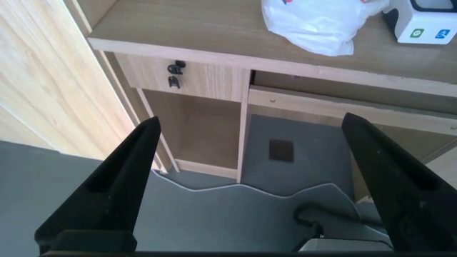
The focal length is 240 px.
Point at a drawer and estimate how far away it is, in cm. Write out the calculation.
Location: (211, 81)
Edge pixels: (123, 70), (247, 86)
Span in pixels = sqrt((247 - 123)^2 + (86 - 70)^2) = 125 px
Actual span: about 26.6 cm
Distance = focal length * actual span / span in pixels = 240 * 26.6 / 125 = 51.1 cm
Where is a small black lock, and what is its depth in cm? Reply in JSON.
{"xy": [173, 81], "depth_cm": 46.7}
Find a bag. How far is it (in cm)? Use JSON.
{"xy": [319, 24], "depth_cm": 34.8}
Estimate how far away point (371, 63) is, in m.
0.390
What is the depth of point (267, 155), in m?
1.020
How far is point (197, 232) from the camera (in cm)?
85.0
